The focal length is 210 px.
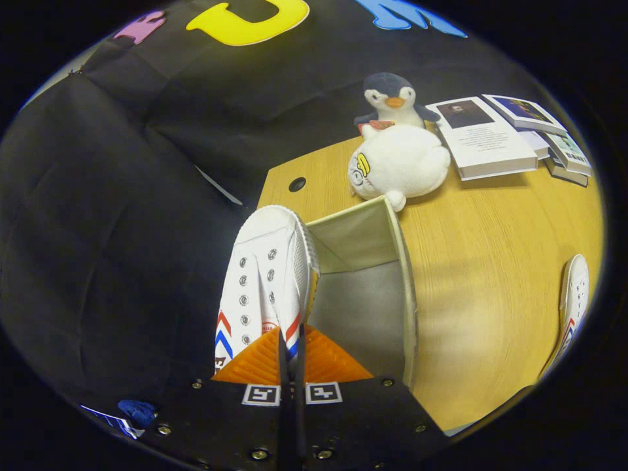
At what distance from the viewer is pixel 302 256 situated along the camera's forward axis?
5.75 inches

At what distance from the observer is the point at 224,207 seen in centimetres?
90.8

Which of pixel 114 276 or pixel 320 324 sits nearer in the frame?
pixel 320 324

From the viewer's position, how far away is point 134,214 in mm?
572

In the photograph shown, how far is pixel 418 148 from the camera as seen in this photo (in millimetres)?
299

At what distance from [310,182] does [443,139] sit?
37.4 cm

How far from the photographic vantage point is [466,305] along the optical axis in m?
0.240

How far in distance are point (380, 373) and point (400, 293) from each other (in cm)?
15.0

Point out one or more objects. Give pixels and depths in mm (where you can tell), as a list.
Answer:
- wooden worktop (494, 261)
- penguin plush (392, 98): 303 mm
- white plush toy (400, 163): 312 mm

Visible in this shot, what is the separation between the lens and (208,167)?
81.5 cm

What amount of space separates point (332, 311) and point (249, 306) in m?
0.247

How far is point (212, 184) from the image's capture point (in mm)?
885

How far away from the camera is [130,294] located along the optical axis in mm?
520

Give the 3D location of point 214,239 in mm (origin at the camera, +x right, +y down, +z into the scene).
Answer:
(-429, 15, 856)

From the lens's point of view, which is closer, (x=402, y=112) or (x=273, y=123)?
(x=402, y=112)

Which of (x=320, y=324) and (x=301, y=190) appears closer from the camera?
(x=320, y=324)

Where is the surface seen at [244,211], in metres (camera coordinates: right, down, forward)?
(-0.338, -0.136, 1.004)

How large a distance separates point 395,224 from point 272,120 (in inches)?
24.66
